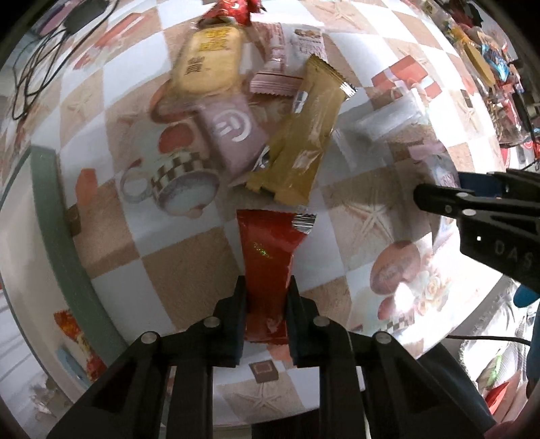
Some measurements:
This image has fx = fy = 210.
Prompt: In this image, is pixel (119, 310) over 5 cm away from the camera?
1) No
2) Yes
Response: 2

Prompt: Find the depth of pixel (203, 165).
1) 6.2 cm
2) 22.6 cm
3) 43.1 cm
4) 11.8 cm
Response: 4

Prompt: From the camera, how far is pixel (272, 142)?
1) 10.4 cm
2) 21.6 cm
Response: 1

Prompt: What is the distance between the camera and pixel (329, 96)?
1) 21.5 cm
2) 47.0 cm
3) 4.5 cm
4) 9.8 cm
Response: 4

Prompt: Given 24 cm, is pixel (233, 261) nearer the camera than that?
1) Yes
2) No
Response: 1

